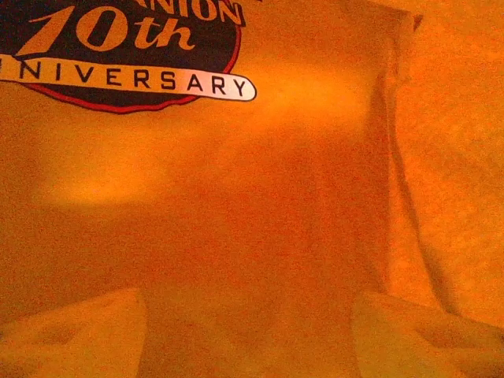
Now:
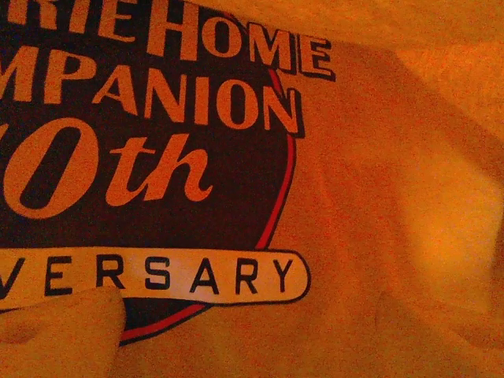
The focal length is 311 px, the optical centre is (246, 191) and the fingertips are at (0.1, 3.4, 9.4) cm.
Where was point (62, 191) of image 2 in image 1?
[110, 39]
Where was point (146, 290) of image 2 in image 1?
[162, 89]
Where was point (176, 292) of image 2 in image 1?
[179, 90]
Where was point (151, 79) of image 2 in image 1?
out of view
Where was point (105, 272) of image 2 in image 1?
[139, 78]
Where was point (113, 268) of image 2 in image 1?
[143, 77]
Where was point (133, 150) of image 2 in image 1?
[147, 23]
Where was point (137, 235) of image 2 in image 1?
[154, 61]
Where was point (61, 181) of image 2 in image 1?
[108, 35]
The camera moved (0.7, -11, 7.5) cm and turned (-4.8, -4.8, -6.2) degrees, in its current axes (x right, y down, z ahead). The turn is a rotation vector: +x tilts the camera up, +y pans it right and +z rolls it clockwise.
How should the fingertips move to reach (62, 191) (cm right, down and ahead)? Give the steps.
Same point in image 1: (110, 39)
Lens distortion: small
Corrected for the turn = (110, 39) rotated by (4.8, 4.8, 6.2) degrees = (153, -2)
Parallax in y = -2 - 191 = -193 px
Pixels from centre = -2 - 191 = -193 px
Depth = (focal length * move down - pixels from centre * move ahead) / parallax = (311 * (-11) - (-193) * 7.5) / (-193) = (-3421 - (-1447.5)) / (-193) = -1973.5 / (-193) = 10.2 cm
Right of the camera = (x - centre x) * depth / focal length = (62 - 246) * 10.2 / 311 = -6.0 cm
Down from the camera = (y - centre y) * depth / focal length = (191 - 191) * 10.2 / 311 = 0.0 cm
Offset = (right, down, depth) - fingertips = (-6.0, 0.0, 10.2) - (0.1, 3.4, 9.4) = (-6.1, -3.4, 0.8) cm
Between the fingers? no
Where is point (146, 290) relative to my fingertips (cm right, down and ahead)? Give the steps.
Same point in image 1: (162, 89)
Lens distortion: small
Corrected for the turn = (162, 89) rotated by (4.8, 4.8, 6.2) degrees = (200, 54)
Parallax in y = 54 - 290 = -236 px
Pixels from centre = 54 - 191 = -137 px
Depth = (focal length * move down - pixels from centre * move ahead) / parallax = (311 * (-11) - (-137) * 7.5) / (-236) = (-3421 - (-1027.5)) / (-236) = -2393.5 / (-236) = 10.1 cm
Right of the camera = (x - centre x) * depth / focal length = (146 - 246) * 10.1 / 311 = -3.2 cm
Down from the camera = (y - centre y) * depth / focal length = (290 - 191) * 10.1 / 311 = 3.2 cm
Offset = (right, down, depth) - fingertips = (-3.2, 3.2, 10.1) - (0.1, 3.4, 9.4) = (-3.3, -0.2, 0.7) cm
Between the fingers? maybe
